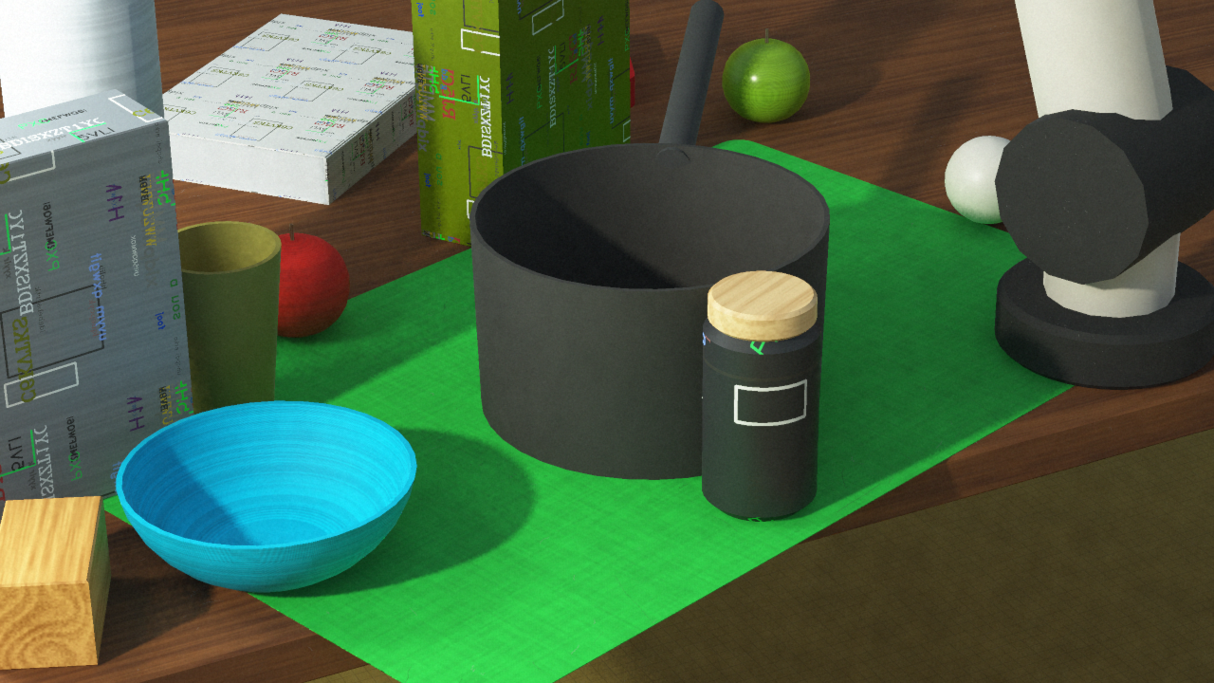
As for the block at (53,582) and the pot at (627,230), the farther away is the pot.
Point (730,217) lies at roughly 5.4 ft from the camera.
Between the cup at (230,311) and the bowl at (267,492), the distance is 0.4 ft.
